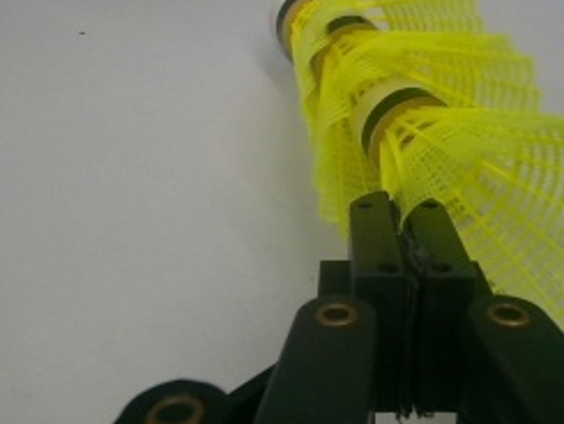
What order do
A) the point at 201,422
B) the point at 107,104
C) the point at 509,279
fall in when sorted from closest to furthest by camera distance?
the point at 201,422 → the point at 509,279 → the point at 107,104

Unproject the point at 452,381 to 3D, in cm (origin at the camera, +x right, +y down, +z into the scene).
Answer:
(2.7, 2.7, 7.6)

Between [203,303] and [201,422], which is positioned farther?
[203,303]

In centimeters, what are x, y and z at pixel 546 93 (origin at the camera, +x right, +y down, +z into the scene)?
(10.3, -4.6, 18.2)

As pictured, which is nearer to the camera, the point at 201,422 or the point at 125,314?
the point at 201,422

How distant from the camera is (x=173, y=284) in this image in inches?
5.67

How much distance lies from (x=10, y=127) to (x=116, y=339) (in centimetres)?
9.3

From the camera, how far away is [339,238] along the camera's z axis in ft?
0.484

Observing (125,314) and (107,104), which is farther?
(107,104)

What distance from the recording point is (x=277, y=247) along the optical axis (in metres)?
0.149

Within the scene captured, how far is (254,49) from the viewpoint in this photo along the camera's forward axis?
0.204 m

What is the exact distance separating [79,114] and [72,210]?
43 millimetres

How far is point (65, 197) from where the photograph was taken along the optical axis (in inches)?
6.48

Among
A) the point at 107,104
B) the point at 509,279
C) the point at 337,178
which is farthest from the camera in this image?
the point at 107,104

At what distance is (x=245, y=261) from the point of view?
0.147 metres

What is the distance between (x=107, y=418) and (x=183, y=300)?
0.033 m

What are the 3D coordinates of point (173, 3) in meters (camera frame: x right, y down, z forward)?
(-0.046, -0.092, 0.225)

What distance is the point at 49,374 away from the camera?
13.2 cm

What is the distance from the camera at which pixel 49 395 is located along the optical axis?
129mm

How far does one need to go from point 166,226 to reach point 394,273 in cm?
9.5

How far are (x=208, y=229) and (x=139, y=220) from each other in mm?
21

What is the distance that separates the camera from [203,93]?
0.624 feet
